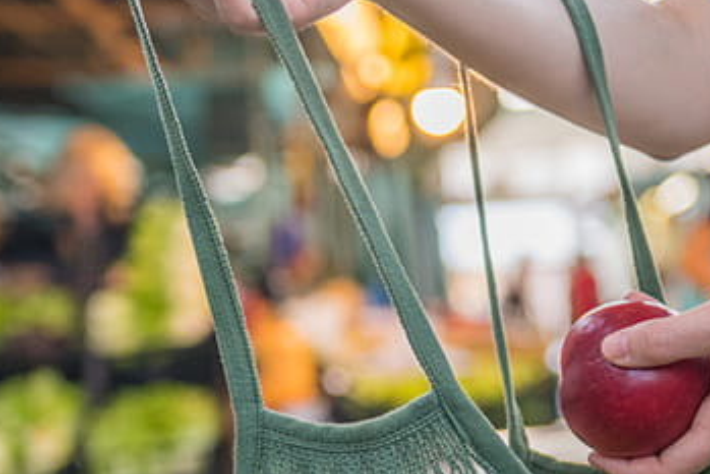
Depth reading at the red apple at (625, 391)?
43.0 inches.
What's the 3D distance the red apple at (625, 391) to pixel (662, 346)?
1.5 inches.
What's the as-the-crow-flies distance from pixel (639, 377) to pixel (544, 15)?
10.8 inches.
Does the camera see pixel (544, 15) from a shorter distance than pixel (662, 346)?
Nope.
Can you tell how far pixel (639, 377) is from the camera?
43.0 inches.
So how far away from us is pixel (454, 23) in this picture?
48.2 inches.
